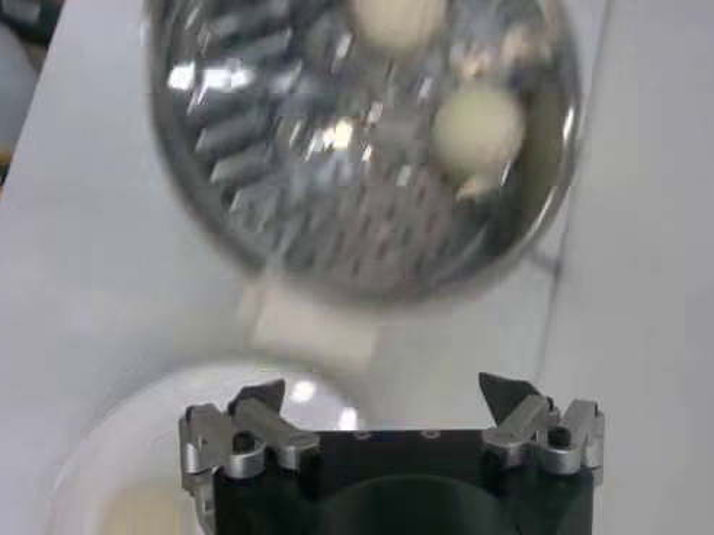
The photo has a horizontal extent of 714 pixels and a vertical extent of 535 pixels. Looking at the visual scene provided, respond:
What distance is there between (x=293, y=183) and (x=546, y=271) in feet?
1.219

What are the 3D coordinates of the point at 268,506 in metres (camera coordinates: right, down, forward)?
(-0.025, 0.066, 0.132)

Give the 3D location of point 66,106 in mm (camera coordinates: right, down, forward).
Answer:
(-260, -144, 434)

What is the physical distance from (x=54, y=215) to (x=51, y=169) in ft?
0.135

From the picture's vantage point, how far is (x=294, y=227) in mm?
348

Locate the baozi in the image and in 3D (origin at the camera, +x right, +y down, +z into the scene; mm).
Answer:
(479, 125), at (94, -109, 372)

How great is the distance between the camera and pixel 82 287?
1.414 ft

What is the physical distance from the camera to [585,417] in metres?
0.162

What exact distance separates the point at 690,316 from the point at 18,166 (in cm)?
74.1

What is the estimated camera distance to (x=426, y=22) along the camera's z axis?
1.167 feet

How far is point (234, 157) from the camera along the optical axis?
1.090 ft

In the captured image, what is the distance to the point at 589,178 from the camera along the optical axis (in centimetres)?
58.5

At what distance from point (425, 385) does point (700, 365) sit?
35.4 centimetres

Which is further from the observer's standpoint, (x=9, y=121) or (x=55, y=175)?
(x=9, y=121)

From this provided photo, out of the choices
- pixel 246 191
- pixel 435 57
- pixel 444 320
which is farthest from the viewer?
pixel 444 320

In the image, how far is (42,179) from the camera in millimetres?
426

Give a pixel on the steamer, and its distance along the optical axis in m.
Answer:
(229, 218), 0.329 m

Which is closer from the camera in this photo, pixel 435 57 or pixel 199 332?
pixel 435 57

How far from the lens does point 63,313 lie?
426mm
